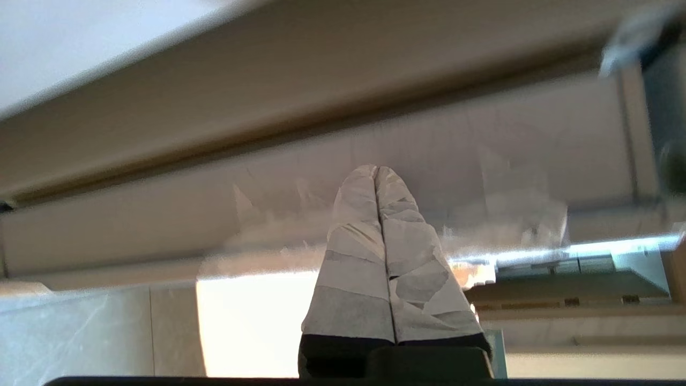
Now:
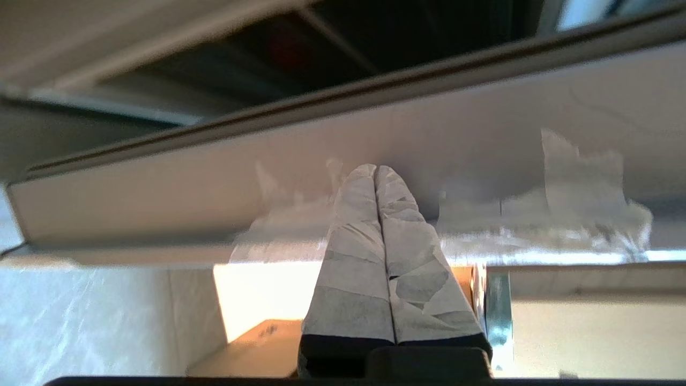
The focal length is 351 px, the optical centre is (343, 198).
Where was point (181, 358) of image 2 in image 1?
out of view
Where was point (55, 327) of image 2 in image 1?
out of view
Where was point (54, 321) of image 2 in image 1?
out of view
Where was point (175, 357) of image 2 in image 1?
out of view
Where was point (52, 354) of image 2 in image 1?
out of view
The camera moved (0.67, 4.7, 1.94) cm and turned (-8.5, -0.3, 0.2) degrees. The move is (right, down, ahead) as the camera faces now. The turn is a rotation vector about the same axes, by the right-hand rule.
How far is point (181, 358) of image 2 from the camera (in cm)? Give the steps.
Same point in image 1: out of view, so can't triangulate
Estimated depth ≈ 118.5 cm
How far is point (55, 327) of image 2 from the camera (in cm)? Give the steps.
Same point in image 1: out of view, so can't triangulate
Estimated depth ≈ 89.9 cm
